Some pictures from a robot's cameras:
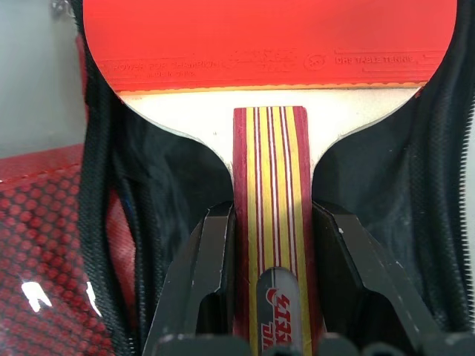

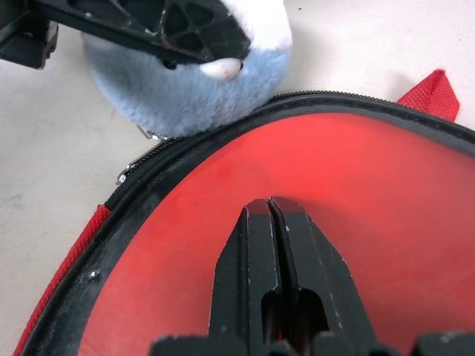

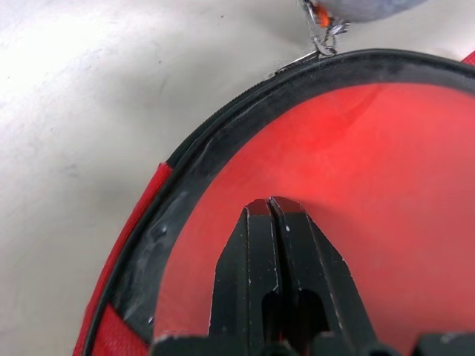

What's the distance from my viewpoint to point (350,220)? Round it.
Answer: The camera is 10 cm from point (350,220).
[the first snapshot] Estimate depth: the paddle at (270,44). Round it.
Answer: Somewhere near 10 cm.
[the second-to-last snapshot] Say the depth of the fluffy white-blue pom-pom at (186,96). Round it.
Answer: Approximately 11 cm.
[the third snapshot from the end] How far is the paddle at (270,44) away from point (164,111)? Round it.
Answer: 4 cm
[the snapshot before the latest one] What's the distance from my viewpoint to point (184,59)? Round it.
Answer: It's about 10 cm away.
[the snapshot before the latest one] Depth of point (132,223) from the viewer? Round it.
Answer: It's 11 cm away.
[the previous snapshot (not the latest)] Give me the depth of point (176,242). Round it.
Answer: Looks like 10 cm.
